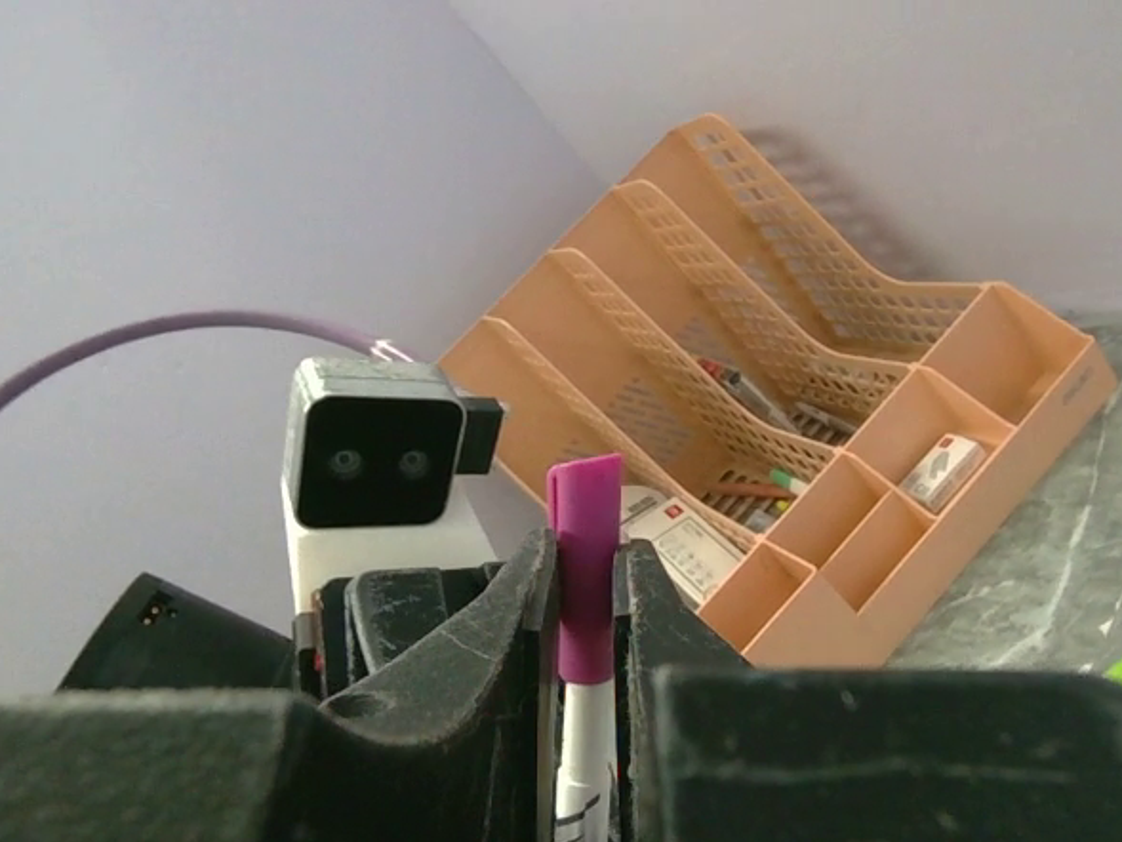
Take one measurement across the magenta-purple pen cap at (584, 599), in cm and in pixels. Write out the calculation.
Physical size ≈ 4.0 cm
Edges: (584, 460), (584, 682)
Size in the image = 682 - 460 = 222 px
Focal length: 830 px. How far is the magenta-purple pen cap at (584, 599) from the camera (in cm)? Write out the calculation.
Depth = focal length × physical size / size in the image = 830 × 4.0 / 222 = 15.0 cm
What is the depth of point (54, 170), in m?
0.635
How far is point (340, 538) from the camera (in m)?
0.222
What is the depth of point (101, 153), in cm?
65.1
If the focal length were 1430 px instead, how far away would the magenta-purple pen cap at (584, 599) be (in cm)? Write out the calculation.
Depth = focal length × physical size / size in the image = 1430 × 4.0 / 222 = 25.8 cm
